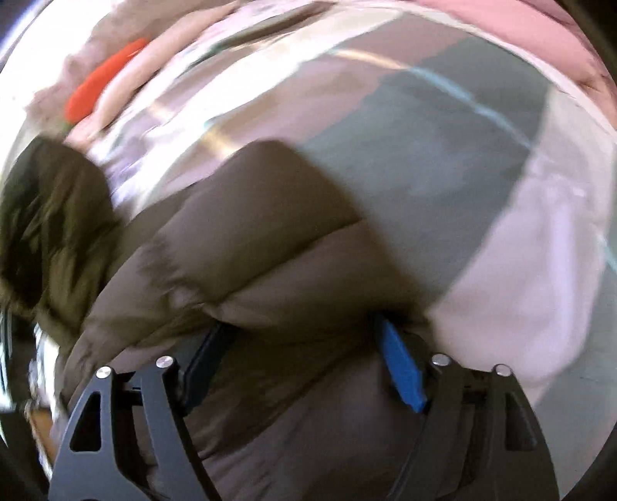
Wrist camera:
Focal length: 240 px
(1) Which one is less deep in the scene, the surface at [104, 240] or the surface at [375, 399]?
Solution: The surface at [375, 399].
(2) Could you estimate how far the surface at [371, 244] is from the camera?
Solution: 11.3 centimeters.
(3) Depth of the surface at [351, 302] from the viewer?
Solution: 10.7 centimeters.
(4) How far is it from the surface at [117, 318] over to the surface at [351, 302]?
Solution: 13.0 centimeters.
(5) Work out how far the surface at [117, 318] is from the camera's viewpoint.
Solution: 10.1 centimeters.
